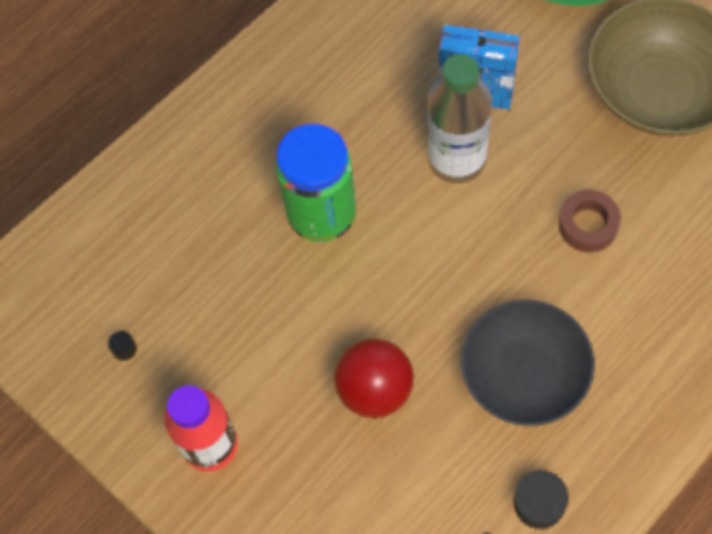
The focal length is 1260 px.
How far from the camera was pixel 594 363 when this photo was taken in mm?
1055

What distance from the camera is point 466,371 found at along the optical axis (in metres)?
1.061

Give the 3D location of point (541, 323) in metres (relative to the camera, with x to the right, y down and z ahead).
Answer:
(0.161, 0.049, 1.089)

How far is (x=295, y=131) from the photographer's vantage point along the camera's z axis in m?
1.063

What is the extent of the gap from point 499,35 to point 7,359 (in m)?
0.513

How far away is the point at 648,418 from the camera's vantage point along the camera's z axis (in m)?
1.063

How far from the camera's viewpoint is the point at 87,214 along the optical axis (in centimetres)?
116.9

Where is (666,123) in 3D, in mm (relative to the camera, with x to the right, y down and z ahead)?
(293, -135, 1172)

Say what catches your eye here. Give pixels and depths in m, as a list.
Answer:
- cap [541, 498]: 1.015 m
- bowl [527, 363]: 1.085 m
- bottle [458, 121]: 1.065 m

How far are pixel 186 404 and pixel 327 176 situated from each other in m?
0.218

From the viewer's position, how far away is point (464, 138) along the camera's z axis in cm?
108.6

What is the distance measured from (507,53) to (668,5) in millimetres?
189

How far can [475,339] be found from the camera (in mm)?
1078

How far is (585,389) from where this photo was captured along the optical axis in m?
1.046
